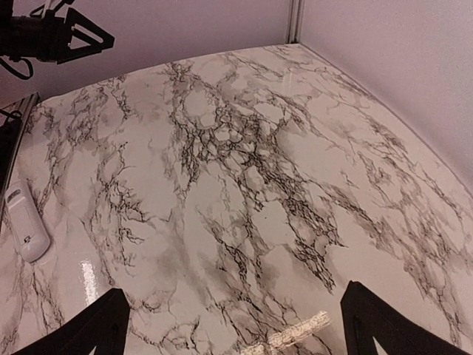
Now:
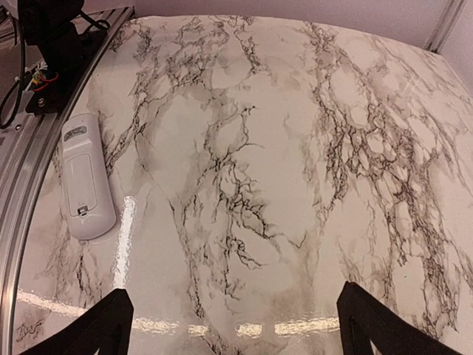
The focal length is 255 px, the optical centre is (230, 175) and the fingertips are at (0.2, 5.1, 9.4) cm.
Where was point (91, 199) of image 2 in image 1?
[31, 231]
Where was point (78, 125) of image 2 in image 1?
[15, 189]
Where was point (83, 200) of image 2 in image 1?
[26, 232]
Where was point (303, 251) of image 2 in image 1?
[171, 222]
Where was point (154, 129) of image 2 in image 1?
[64, 178]
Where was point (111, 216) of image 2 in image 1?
[46, 239]
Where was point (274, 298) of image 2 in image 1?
[157, 258]
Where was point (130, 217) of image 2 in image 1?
[59, 237]
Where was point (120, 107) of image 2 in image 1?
[40, 171]
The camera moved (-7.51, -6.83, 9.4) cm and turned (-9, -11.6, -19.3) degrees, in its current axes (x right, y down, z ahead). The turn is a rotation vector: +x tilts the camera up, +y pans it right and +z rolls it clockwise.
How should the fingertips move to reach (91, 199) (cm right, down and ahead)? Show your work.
Same point in image 1: (31, 231)
Lens distortion: too large to triangulate
Depth by eye ≈ 18.9 cm
Right of the camera ≈ -11.5 cm
Down from the camera ≈ 1.9 cm
From the fingertips = (right, down, depth) - fingertips = (-11.5, 1.9, 18.9) - (0.2, 5.1, 9.4) = (-11.7, -3.2, 9.5) cm
Between the fingers? no
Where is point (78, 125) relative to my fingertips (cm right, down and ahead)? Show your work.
Same point in image 1: (15, 189)
Lens distortion: too large to triangulate
Depth by eye ≈ 22.9 cm
Right of the camera ≈ -15.8 cm
Down from the camera ≈ -5.2 cm
From the fingertips = (right, down, depth) - fingertips = (-15.8, -5.2, 22.9) - (0.2, 5.1, 9.4) = (-16.0, -10.3, 13.5) cm
Between the fingers? no
